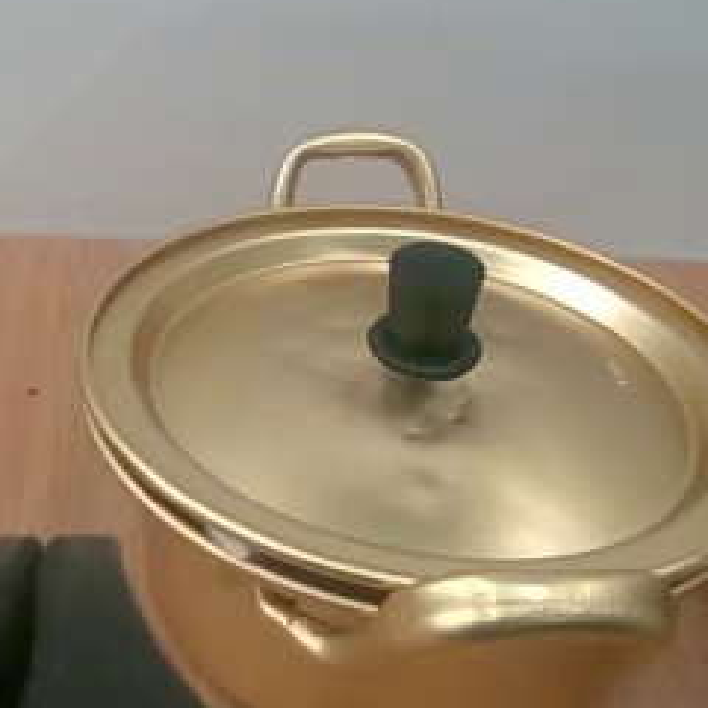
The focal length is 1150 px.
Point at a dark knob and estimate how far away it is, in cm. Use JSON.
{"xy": [423, 334], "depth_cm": 27.4}
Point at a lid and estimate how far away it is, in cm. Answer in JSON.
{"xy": [293, 376], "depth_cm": 28.1}
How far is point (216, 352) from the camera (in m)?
0.293
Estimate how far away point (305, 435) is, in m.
0.263
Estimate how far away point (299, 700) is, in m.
0.260
